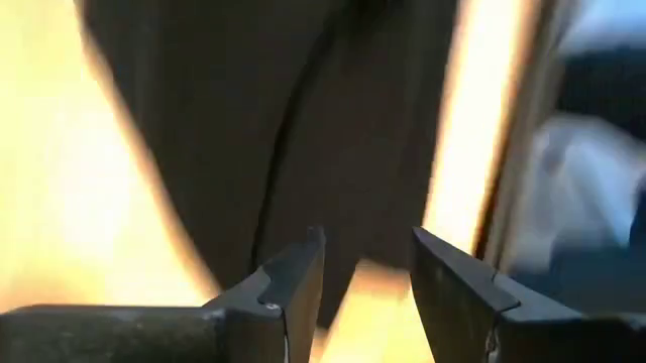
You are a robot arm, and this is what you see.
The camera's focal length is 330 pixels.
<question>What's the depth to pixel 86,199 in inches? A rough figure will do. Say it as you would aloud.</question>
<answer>eight inches</answer>
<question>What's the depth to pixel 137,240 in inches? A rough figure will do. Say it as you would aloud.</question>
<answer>eight inches</answer>
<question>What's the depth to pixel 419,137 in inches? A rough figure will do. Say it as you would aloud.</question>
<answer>ten inches</answer>
